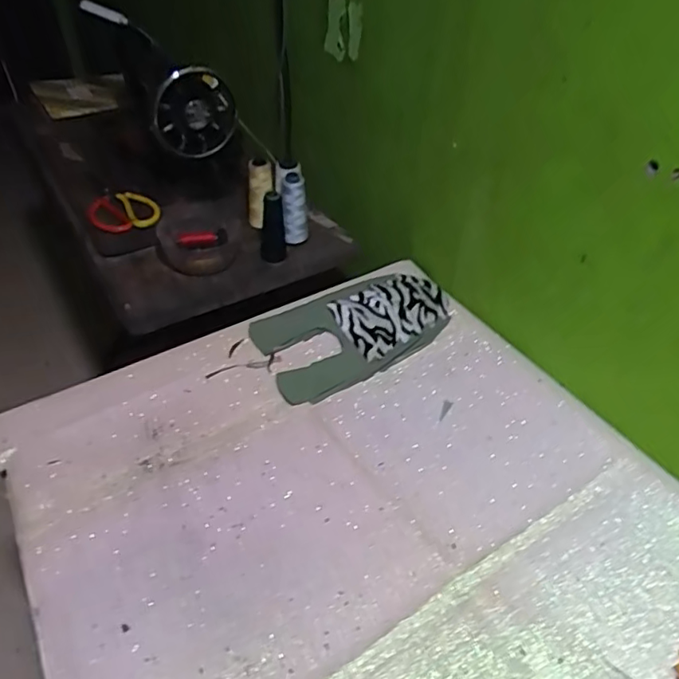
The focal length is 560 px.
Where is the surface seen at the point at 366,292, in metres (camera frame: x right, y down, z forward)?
(0.039, -0.068, 0.811)

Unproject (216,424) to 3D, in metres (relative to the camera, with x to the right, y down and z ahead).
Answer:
(-0.144, 0.099, 0.656)

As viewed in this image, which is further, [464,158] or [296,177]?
[296,177]

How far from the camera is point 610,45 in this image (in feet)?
1.699

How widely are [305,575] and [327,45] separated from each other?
784 mm

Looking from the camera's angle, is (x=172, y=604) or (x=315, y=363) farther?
(x=315, y=363)

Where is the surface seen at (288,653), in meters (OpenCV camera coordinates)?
(-0.044, 0.268, 0.481)

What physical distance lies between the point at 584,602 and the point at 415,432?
23.5 centimetres

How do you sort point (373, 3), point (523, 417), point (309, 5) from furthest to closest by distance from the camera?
1. point (309, 5)
2. point (373, 3)
3. point (523, 417)

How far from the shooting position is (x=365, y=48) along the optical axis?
836 millimetres

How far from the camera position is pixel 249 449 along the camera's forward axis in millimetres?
631

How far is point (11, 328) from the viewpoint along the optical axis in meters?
1.563

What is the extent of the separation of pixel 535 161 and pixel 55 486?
2.085 feet

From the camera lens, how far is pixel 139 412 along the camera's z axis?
0.648 m

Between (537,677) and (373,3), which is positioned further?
(373,3)

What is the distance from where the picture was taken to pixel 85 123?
46.26 inches

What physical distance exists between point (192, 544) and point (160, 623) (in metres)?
0.075

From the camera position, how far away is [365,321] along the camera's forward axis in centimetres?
77.2

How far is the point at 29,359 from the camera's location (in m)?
1.558

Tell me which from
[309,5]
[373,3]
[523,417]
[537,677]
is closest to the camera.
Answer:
[537,677]

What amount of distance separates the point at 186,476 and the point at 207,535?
76mm

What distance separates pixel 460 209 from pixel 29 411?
59.8 cm

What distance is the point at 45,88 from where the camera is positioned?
1.247 metres
